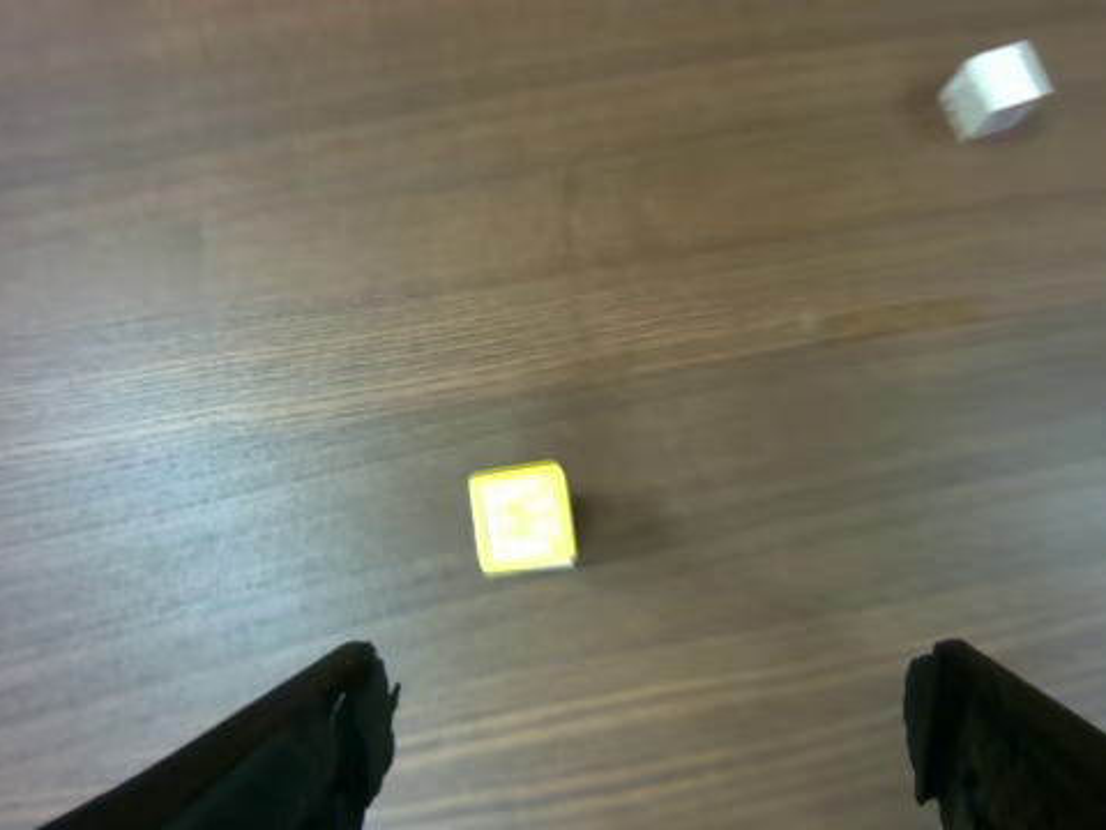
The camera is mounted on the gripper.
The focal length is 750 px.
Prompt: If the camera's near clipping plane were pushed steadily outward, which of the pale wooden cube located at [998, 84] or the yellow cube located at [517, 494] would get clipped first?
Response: the yellow cube

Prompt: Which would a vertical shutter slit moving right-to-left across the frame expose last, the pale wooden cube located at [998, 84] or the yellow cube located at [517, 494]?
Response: the yellow cube

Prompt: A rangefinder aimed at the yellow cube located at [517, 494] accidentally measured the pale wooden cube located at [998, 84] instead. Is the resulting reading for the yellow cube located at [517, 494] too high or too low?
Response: too high

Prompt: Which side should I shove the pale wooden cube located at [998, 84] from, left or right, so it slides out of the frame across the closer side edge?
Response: left

